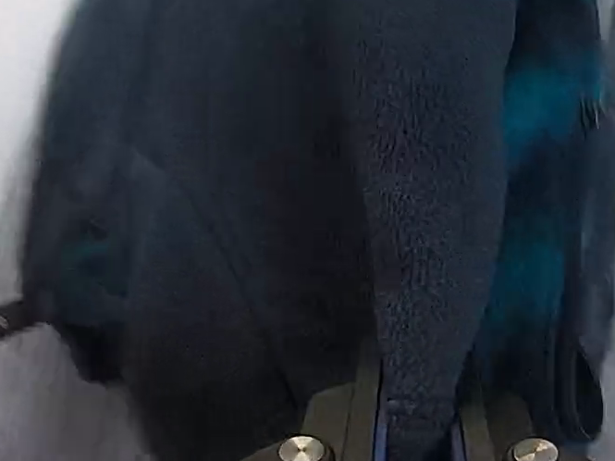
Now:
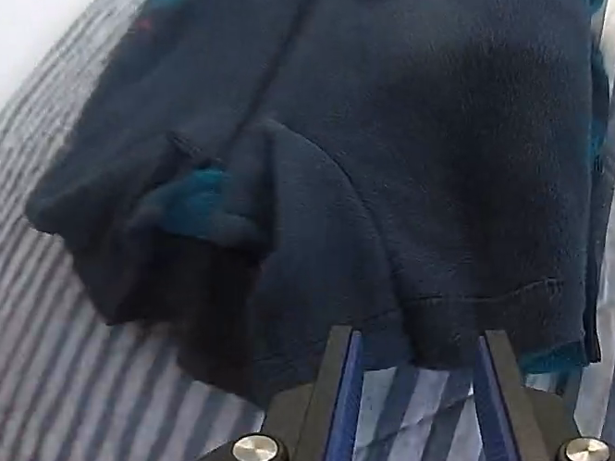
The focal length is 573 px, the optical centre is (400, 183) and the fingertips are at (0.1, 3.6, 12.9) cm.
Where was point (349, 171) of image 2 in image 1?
[201, 203]
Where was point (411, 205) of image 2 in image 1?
[271, 221]
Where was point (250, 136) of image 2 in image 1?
[120, 179]
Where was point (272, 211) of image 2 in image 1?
[132, 287]
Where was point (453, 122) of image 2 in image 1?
[311, 87]
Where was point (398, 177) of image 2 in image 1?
[258, 186]
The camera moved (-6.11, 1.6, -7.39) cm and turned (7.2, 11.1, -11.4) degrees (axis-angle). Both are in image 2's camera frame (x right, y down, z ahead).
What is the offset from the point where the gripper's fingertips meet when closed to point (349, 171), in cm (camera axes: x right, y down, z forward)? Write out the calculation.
Same point in image 1: (201, 203)
Lens distortion: small
With the camera's turn undone = (201, 203) rotated by (-7.2, -11.1, 11.4) degrees = (56, 225)
Disparity in x = 56 - 349 = -293 px
Pixels from centre = 56 - 400 = -344 px
Depth = (focal length * move right - pixels from centre * move ahead) / disparity = (573 * (-6.11) - (-344) * (-7.39)) / (-293) = (-3501.03 - 2542.16) / (-293) = -6043.19 / (-293) = 20.6 cm
Right of the camera = (x - centre x) * depth / focal length = (349 - 400) * 20.6 / 573 = -1.8 cm
Down from the camera = (y - centre y) * depth / focal length = (171 - 183) * 20.6 / 573 = -0.4 cm
Offset = (right, down, depth) - fingertips = (-1.8, -0.4, 20.6) - (0.1, 3.6, 12.9) = (-1.9, -4.0, 7.7) cm
Between the fingers? no
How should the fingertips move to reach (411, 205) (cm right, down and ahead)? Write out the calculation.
Same point in image 1: (271, 221)
Lens distortion: small
With the camera's turn undone = (271, 221) rotated by (-7.2, -11.1, 11.4) degrees = (132, 259)
Disparity in x = 132 - 411 = -279 px
Pixels from centre = 132 - 400 = -268 px
Depth = (focal length * move right - pixels from centre * move ahead) / disparity = (573 * (-6.11) - (-268) * (-7.39)) / (-279) = (-3501.03 - 1980.52) / (-279) = -5481.55 / (-279) = 19.6 cm
Right of the camera = (x - centre x) * depth / focal length = (411 - 400) * 19.6 / 573 = 0.4 cm
Down from the camera = (y - centre y) * depth / focal length = (205 - 183) * 19.6 / 573 = 0.8 cm
Offset = (right, down, depth) - fingertips = (0.4, 0.8, 19.6) - (0.1, 3.6, 12.9) = (0.3, -2.8, 6.7) cm
Between the fingers? no
